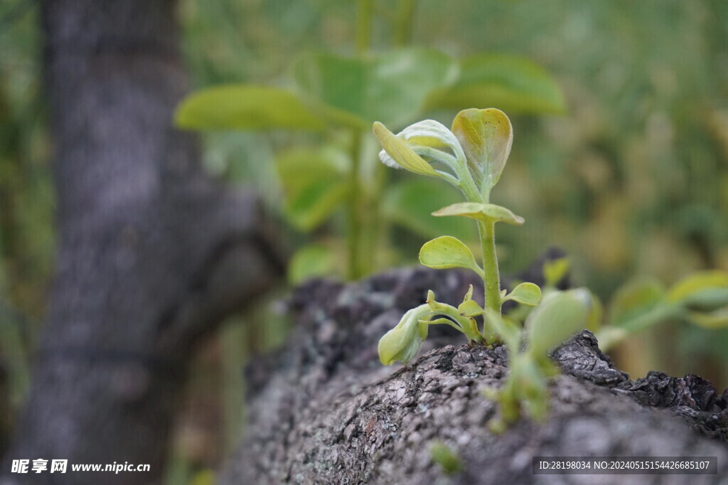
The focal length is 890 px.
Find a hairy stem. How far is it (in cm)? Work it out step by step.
Location: (355, 210)
Endpoints: (354, 278), (355, 129)
Size in pixels = √((355 - 354)² + (278 - 129)²) = 149 px
True size ≈ 6.2 cm
Depth = focal length × true size / size in pixels = 890 × 6.2 / 149 = 37.0 cm
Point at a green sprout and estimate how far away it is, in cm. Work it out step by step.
Location: (476, 182)
Endpoints: (434, 121), (535, 418)
Size in pixels = √((535 - 434)² + (418 - 121)²) = 314 px
True size ≈ 7.4 cm
Depth = focal length × true size / size in pixels = 890 × 7.4 / 314 = 21.0 cm
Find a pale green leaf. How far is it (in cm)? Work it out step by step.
Location: (244, 109)
Endpoints: (178, 108), (320, 118)
Size in pixels = √((320 - 178)² + (118 - 108)²) = 142 px
True size ≈ 5.4 cm
Depth = focal length × true size / size in pixels = 890 × 5.4 / 142 = 33.8 cm
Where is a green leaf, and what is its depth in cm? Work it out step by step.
Location: (372, 84)
Endpoints: (300, 89), (453, 79)
Size in pixels = √((453 - 300)² + (89 - 79)²) = 153 px
True size ≈ 5.6 cm
Depth = focal length × true size / size in pixels = 890 × 5.6 / 153 = 32.6 cm
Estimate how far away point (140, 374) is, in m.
0.444
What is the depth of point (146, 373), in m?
0.448
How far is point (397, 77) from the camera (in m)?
0.326
